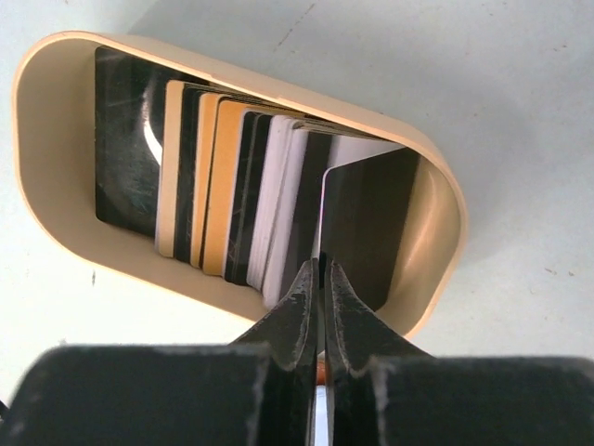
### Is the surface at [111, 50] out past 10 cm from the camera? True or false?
true

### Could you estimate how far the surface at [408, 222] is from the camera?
18.0 cm from the camera.

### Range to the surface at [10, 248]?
The camera is 26.6 cm from the surface at [10, 248].

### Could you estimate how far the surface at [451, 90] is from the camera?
Its depth is about 16.5 cm.

